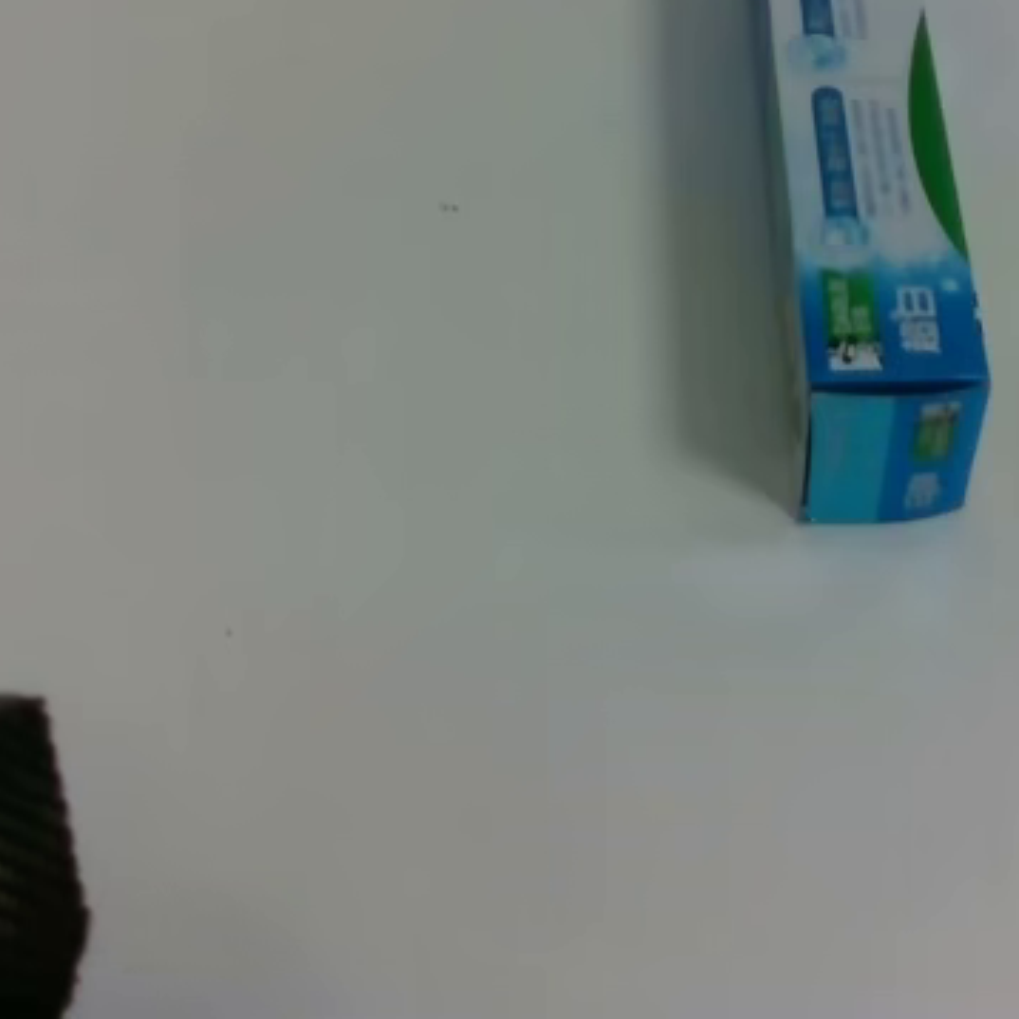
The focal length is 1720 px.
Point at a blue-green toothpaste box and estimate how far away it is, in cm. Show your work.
Pixel: (880, 294)
Edges: (770, 146), (943, 130)
Size in pixels = √((943 − 770)² + (146 − 130)²) = 174 px
True size ≈ 4.4 cm
Distance = focal length × true size ÷ size in pixels = 1720 × 4.4 ÷ 174 = 43.5 cm
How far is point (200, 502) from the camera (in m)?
0.436
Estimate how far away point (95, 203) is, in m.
0.496
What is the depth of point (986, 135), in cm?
51.6
